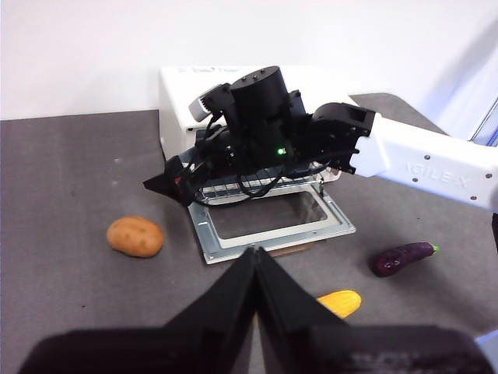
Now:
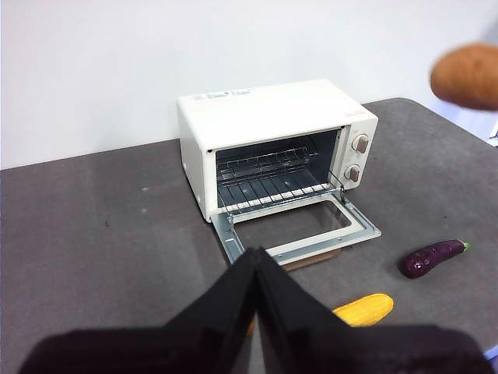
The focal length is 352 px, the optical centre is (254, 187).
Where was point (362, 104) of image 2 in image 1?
[350, 96]
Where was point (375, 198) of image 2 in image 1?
[353, 193]
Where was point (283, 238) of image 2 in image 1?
[258, 226]
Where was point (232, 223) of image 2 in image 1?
[207, 206]
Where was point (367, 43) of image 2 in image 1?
[362, 32]
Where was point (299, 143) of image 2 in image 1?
hidden
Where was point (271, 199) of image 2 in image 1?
[249, 184]
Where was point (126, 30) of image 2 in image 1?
out of view
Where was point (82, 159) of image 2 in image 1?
[52, 121]
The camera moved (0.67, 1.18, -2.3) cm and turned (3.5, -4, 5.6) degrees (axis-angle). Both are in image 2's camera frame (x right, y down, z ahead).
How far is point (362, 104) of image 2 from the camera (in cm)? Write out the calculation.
Same point in image 1: (350, 96)
Lens distortion: small
Without the rotation = (350, 96) rotated by (-3.5, 4, -5.6) degrees = (367, 107)
Parallax in x = 367 - 362 = 5 px, too small to triangulate
Depth ≈ 119.3 cm
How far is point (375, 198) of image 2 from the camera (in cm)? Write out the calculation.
Same point in image 1: (353, 193)
Lens distortion: small
Without the rotation = (353, 193) rotated by (-3.5, 4, -5.6) degrees = (381, 204)
Parallax in x = 381 - 375 = 6 px, too small to triangulate
Depth ≈ 81.2 cm
